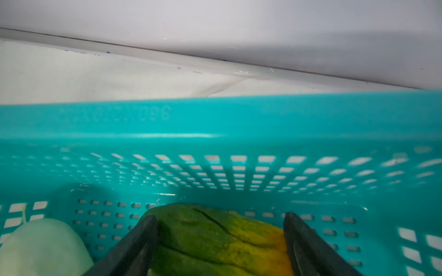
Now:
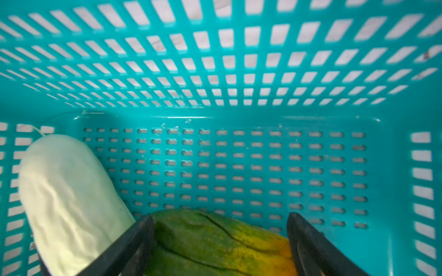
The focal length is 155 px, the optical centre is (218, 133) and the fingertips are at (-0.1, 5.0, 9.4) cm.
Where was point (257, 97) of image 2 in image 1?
[250, 181]
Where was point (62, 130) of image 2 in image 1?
[56, 202]
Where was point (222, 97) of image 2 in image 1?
[214, 182]
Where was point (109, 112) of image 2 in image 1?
[105, 186]
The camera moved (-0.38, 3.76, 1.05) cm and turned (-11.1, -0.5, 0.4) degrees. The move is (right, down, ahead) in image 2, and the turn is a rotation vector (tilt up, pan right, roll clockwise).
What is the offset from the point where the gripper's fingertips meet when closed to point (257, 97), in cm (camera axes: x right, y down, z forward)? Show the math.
Same point in image 1: (250, 181)
Lens distortion: small, but non-square pixels can throw off triangulation
Estimated depth ~ 10.7 cm
Right of the camera ~ 2.7 cm
Down from the camera ~ -2.3 cm
Offset = (right, down, depth) - fingertips = (2.7, -2.3, 10.7) - (-0.1, 5.0, 9.4) = (2.8, -7.3, 1.3) cm
Would the fingertips close on that exact spot? no
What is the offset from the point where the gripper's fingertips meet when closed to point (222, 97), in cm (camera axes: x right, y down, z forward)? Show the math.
Same point in image 1: (214, 182)
Lens distortion: small, but non-square pixels can throw off triangulation
Estimated depth ~ 11.1 cm
Right of the camera ~ 0.3 cm
Down from the camera ~ -2.4 cm
Offset = (right, down, depth) - fingertips = (0.3, -2.4, 11.1) - (-0.1, 5.0, 9.4) = (0.4, -7.4, 1.7) cm
Would the fingertips close on that exact spot? no
